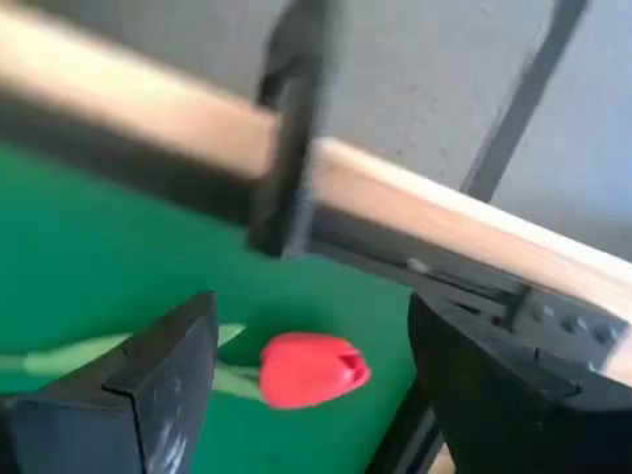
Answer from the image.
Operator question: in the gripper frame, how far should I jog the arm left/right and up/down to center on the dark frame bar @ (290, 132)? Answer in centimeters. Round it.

1 centimeter to the left, 4 centimeters up.

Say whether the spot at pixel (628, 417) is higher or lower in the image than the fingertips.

The spot at pixel (628, 417) is lower in the image.

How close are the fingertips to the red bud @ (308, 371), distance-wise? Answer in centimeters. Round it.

Approximately 8 centimeters.

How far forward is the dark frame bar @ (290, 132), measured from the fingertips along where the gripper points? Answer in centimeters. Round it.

Approximately 5 centimeters.

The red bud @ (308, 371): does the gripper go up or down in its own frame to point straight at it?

It's down in the gripper's frame.

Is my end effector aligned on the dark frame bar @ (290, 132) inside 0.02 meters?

No.

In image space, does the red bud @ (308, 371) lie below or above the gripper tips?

In the photo, the red bud @ (308, 371) is below the gripper tips.

